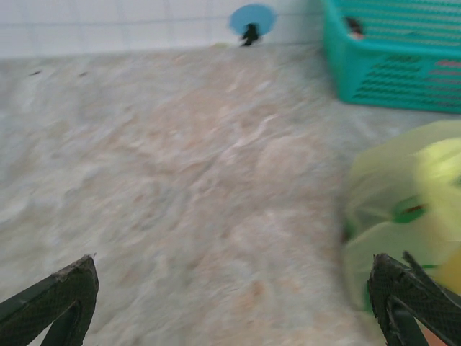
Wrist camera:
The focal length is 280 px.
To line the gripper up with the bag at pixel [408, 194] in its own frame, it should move 13 centimeters right and 4 centimeters down.
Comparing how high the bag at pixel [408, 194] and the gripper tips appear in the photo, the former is higher.
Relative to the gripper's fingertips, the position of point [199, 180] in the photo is higher.
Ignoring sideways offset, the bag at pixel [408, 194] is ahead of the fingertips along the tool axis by 11 centimeters.
